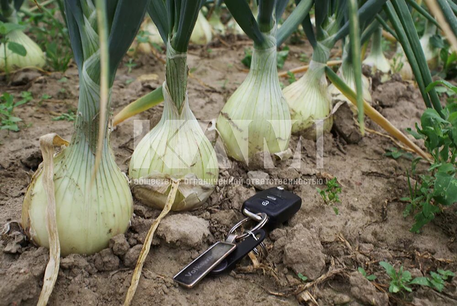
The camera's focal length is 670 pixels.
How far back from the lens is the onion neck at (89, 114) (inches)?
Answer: 23.0
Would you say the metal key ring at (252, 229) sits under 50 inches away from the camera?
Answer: Yes
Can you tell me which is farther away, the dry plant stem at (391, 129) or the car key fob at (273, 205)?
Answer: dry plant stem
